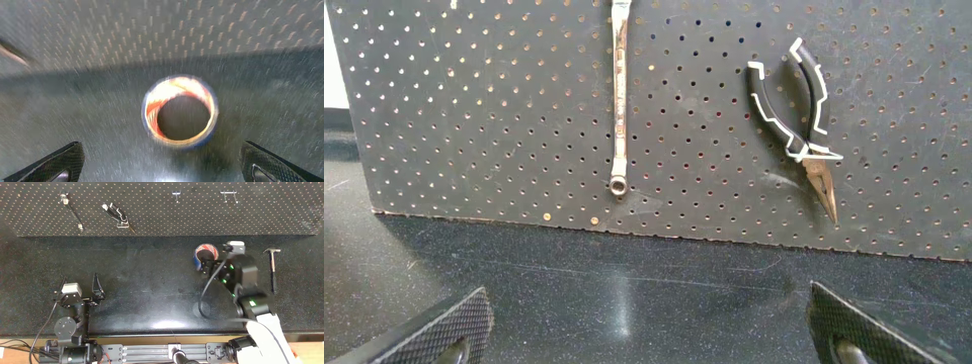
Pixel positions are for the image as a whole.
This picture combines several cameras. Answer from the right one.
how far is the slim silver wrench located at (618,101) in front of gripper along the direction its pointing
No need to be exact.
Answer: ~0.23 meters
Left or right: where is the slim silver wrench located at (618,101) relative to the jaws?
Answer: Left
